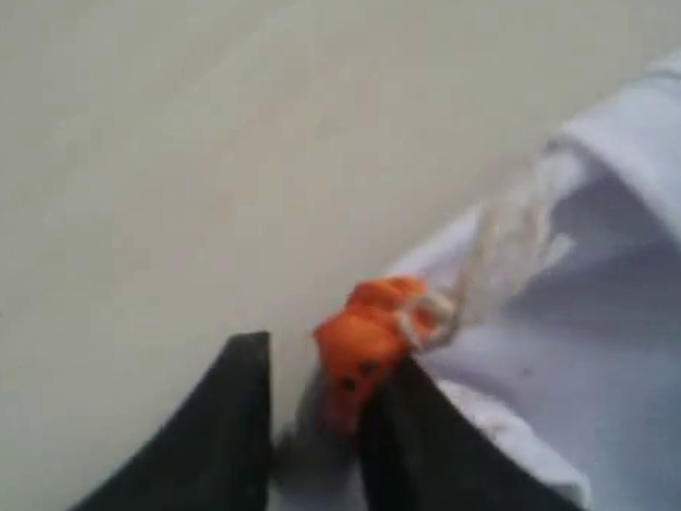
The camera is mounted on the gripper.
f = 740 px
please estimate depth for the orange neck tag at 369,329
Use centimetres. 10.3 cm.
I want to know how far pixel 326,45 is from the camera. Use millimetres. 216 mm.
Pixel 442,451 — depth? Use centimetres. 8.3 cm.
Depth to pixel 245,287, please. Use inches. 8.3 in.
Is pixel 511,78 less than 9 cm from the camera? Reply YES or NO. NO.
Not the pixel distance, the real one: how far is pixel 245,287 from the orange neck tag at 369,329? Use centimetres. 11.3 cm.
